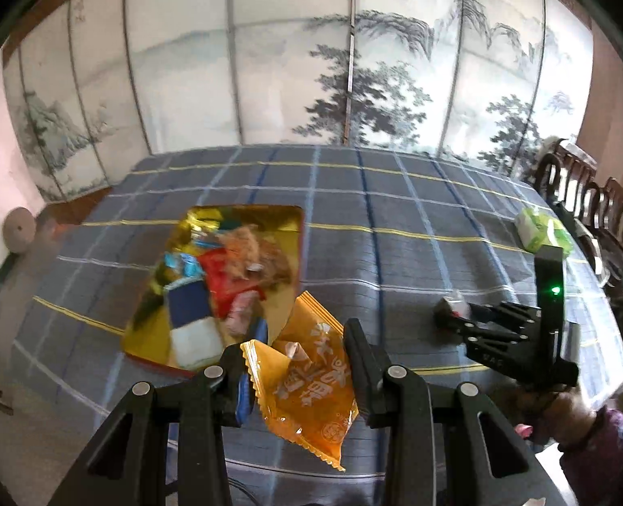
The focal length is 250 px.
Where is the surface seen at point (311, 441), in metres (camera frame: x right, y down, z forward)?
(0.000, 0.075, 0.079)

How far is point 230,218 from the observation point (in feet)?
1.17

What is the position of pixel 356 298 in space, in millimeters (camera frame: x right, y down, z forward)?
(53, 54, 293)

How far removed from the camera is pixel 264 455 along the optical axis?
0.17 metres

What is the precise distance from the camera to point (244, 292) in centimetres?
26.0

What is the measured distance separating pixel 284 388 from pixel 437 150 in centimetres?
129.9

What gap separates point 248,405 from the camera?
0.219 feet

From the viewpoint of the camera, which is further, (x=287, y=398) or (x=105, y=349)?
(x=105, y=349)

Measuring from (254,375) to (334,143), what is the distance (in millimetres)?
1108

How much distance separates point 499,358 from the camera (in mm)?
146

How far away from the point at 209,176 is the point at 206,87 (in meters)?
0.71

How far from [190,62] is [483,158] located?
4.887 feet

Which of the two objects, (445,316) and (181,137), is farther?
(181,137)

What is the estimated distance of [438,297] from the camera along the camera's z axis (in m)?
0.29

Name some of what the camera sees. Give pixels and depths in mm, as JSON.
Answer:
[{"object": "orange snack packet", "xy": [311, 375], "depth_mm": 93}, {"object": "painted folding screen", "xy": [348, 88], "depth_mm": 852}, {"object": "open toffee tin", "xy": [296, 236], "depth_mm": 357}]

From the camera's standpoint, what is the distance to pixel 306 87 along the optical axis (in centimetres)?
87.1

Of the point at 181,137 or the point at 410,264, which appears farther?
the point at 181,137

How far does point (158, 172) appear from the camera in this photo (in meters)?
0.55
